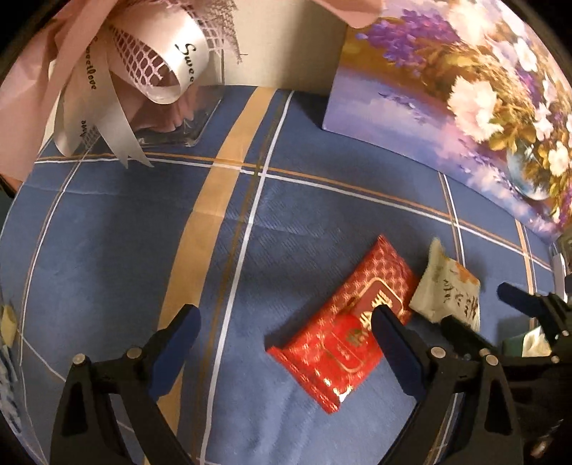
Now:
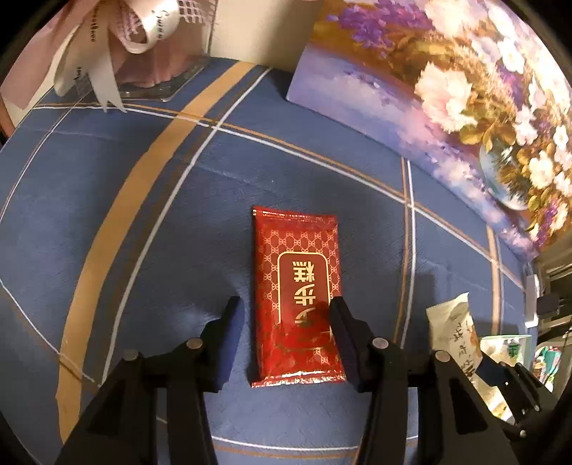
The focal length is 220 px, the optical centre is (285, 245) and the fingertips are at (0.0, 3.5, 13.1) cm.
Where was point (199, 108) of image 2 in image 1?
[235, 151]
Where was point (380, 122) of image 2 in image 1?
[417, 142]
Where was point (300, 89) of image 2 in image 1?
[337, 117]
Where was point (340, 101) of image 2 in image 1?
[377, 124]
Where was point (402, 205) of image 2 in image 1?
[450, 226]
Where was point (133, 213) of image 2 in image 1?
[200, 283]
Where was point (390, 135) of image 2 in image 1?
[427, 152]
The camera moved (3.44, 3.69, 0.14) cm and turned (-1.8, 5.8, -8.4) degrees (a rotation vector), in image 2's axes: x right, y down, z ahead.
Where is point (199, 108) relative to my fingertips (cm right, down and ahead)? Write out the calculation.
Same point in image 1: (235, 151)
Lens distortion: too large to triangulate
Depth by eye ≈ 17.0 cm
Right of the camera ≈ -8.3 cm
Down from the camera ≈ -13.2 cm
From the fingertips = (right, down, depth) - fingertips = (-8.3, -13.2, 17.0) - (0.0, 3.5, 13.1) = (-8.3, -16.7, 3.9) cm
If I closed now, would that point be between the fingertips? no
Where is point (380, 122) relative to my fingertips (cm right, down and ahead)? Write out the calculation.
Same point in image 1: (417, 142)
Lens distortion: too large to triangulate
Depth by eye ≈ 19.3 cm
Right of the camera ≈ 10.3 cm
Down from the camera ≈ -13.2 cm
From the fingertips = (right, down, depth) - fingertips = (10.3, -13.2, 19.3) - (0.0, 3.5, 13.1) = (10.3, -16.7, 6.2) cm
If I closed now, would that point be between the fingertips? no
